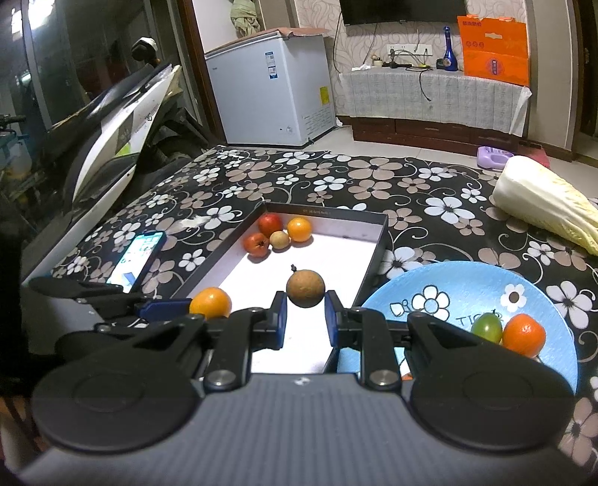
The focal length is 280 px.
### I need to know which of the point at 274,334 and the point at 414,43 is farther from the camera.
the point at 414,43

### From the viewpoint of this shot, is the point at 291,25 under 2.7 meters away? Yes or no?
yes

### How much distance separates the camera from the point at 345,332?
0.094 meters

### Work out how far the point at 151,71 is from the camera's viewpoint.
0.990 meters

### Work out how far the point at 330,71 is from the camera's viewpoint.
2.012 meters

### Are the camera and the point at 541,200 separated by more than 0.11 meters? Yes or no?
yes

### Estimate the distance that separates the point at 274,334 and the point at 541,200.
0.366 meters

